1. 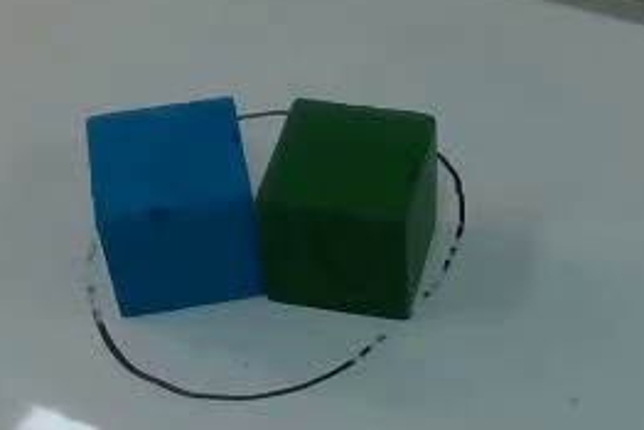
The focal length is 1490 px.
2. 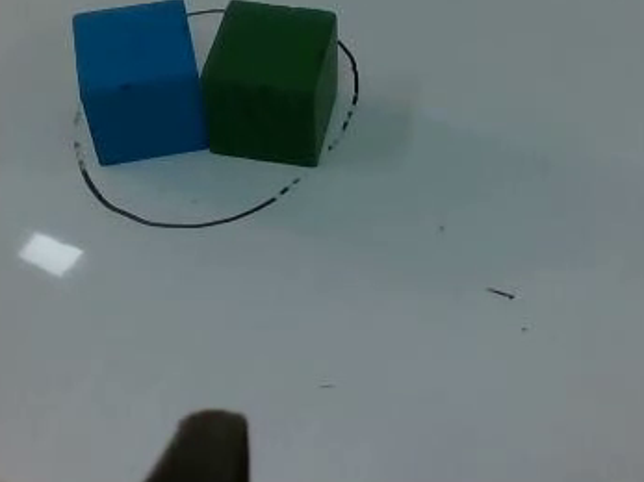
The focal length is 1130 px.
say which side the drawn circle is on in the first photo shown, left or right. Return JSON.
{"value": "right"}
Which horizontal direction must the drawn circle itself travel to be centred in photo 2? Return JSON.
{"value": "right"}
